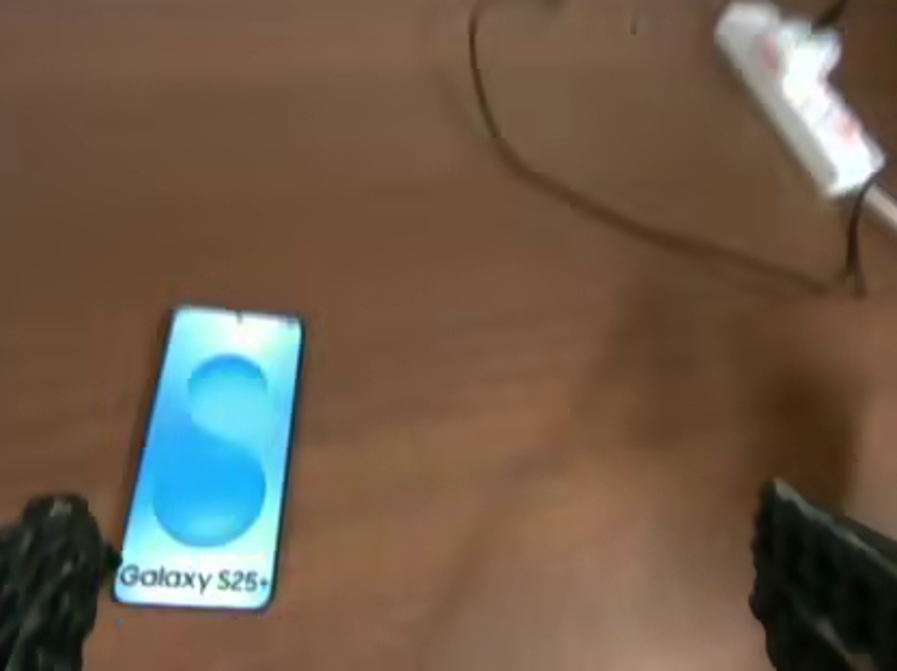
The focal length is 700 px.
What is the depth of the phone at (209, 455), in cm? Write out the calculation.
Physical size ≈ 15.5 cm
Endpoints: (192, 606), (227, 309)
Size in the image = √((227 - 192)² + (606 - 309)²) = 299 px
Distance from the camera = focal length × physical size / size in the image = 700 × 15.5 / 299 = 36.3 cm
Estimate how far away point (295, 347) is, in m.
0.400
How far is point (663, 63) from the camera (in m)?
0.627
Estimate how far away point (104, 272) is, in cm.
40.3
